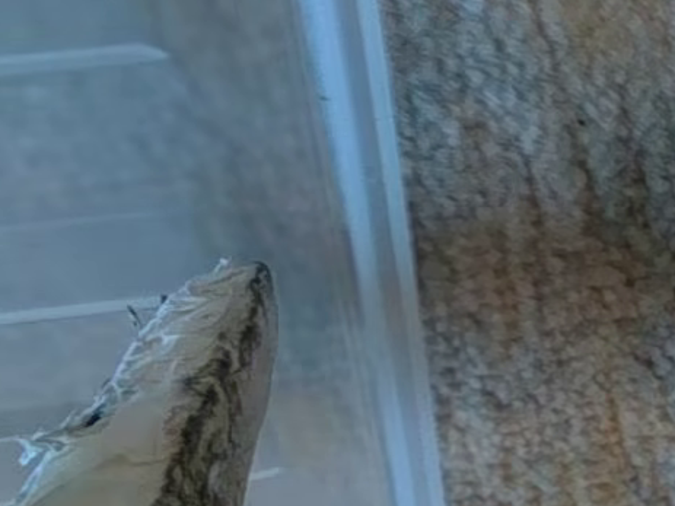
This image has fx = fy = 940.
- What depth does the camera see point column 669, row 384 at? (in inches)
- 5.4 inches.
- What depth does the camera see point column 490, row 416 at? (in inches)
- 5.6 inches.
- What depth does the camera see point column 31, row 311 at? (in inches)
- 5.4 inches.
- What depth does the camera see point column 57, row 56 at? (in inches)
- 4.7 inches.
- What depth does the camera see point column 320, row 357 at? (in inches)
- 5.4 inches.
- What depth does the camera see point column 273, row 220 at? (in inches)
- 5.0 inches.
